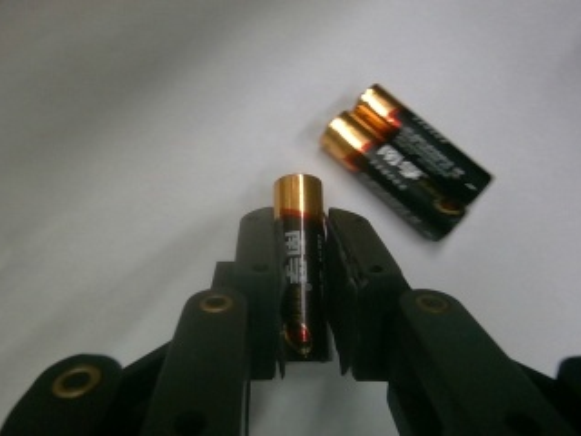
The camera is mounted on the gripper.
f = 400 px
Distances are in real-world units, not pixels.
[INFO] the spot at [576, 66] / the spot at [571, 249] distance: 3.6 inches
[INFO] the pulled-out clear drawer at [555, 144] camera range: no pulled-out clear drawer in this image
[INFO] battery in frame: Y
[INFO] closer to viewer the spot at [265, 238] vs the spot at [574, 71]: the spot at [265, 238]
